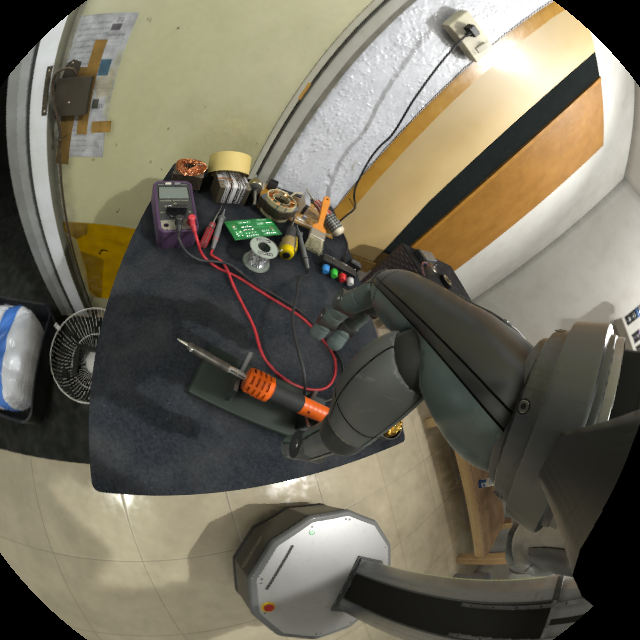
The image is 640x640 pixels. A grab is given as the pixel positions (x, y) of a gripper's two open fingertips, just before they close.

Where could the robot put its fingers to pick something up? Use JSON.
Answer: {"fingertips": [[239, 249], [276, 268]]}

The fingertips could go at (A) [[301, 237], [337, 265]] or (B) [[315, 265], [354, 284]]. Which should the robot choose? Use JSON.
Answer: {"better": "B", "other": "finger_hits_object"}

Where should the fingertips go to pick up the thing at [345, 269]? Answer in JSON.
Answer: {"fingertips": [[315, 258], [352, 289]]}

